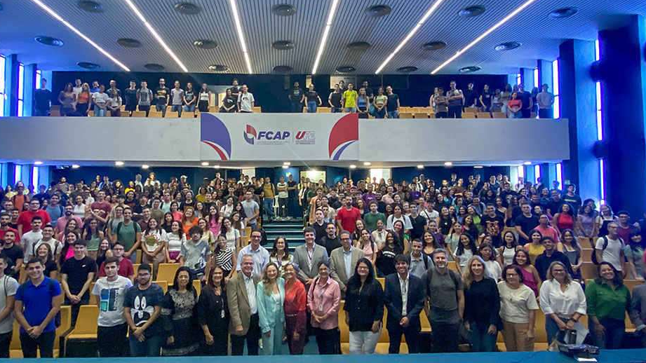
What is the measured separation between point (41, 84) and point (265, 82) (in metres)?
7.61

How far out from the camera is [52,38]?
12.6 m

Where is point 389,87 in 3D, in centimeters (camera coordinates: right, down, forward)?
(179, -256, 1329)

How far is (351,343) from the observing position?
496cm

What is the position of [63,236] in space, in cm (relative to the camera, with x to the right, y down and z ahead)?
(-404, 85, 735)

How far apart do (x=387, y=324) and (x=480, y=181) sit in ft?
34.2

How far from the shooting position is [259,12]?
11224mm

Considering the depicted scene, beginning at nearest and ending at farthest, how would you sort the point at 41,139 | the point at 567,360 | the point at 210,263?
the point at 567,360 < the point at 210,263 < the point at 41,139

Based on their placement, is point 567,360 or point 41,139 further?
point 41,139

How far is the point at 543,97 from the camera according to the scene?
43.6ft

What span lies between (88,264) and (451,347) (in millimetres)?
4114

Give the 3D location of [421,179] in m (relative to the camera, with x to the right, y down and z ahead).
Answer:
(2.59, -0.08, 13.04)

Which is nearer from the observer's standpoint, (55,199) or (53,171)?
(55,199)

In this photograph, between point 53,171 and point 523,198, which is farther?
point 53,171

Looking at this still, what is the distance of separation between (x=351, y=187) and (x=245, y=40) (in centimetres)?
517

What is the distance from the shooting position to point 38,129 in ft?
38.8

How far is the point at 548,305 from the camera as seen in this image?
16.5 feet

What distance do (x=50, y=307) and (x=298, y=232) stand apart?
725cm

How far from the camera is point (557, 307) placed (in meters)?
4.98

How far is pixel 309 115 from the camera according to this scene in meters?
12.4

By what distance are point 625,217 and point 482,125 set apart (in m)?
5.64

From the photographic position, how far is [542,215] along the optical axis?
7.73 metres

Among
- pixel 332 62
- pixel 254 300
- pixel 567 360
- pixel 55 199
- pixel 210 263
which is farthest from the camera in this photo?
pixel 332 62
